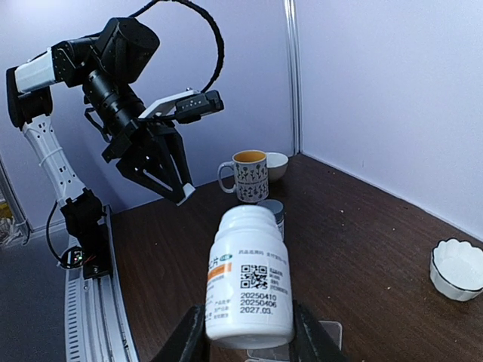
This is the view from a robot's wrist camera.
With respect to the patterned mug near (249, 164), what is the relative position of the grey cap near (275, 204) along the camera's left/right, up/down and forward/back axes?
Answer: 0.046 m right, then 0.082 m down, then 0.150 m back
Toward the white pill bottle in the image: is the patterned mug moved up or down?
Answer: down
Is the width of the white pill bottle greater than 0.01 m?
Answer: yes
To get the white pill bottle over to the grey cap near (275, 204), would it have to move closer to the camera or farther from the camera?
Answer: farther
